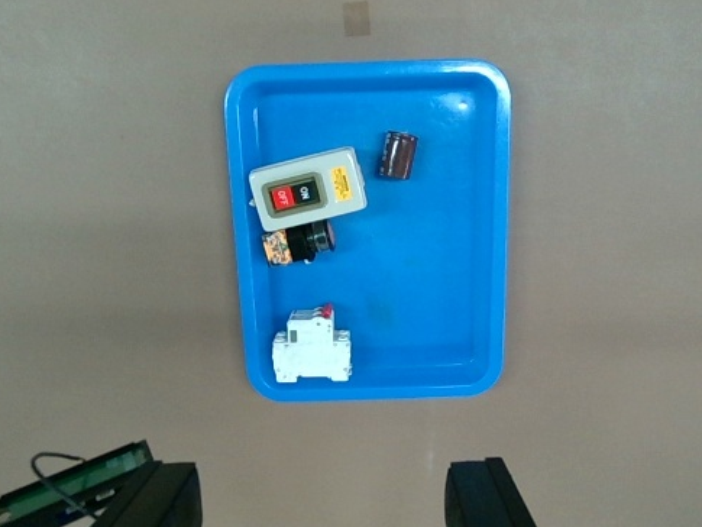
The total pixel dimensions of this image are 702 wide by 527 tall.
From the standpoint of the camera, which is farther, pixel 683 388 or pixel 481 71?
pixel 683 388

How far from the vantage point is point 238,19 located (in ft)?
1.733

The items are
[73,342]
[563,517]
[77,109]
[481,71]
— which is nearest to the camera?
[481,71]

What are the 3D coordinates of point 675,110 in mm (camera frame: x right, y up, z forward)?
(314, 148, 540)

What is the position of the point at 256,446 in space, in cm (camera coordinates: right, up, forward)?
(-10.6, -20.7, 63.0)

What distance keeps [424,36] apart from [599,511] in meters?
0.563

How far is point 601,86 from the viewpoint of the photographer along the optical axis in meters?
0.536

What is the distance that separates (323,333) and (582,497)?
0.367 metres

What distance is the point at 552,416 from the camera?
0.615 m

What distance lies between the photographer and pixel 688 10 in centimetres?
51.9

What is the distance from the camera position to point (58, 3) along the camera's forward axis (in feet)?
1.732

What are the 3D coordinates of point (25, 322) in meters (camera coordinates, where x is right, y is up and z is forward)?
(-0.349, -0.063, 0.600)

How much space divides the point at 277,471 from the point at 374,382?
0.164 m

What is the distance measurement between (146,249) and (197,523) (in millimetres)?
451

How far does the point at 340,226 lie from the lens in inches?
22.54

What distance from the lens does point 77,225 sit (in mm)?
575

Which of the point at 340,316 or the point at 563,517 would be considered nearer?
the point at 340,316

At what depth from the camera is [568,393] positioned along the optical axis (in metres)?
0.609

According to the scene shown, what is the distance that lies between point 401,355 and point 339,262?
122mm

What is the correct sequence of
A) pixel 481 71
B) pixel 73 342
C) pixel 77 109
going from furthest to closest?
pixel 73 342, pixel 77 109, pixel 481 71

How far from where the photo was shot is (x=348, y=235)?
0.574 m

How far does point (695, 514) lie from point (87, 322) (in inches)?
28.61

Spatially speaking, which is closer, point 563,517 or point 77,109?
point 77,109
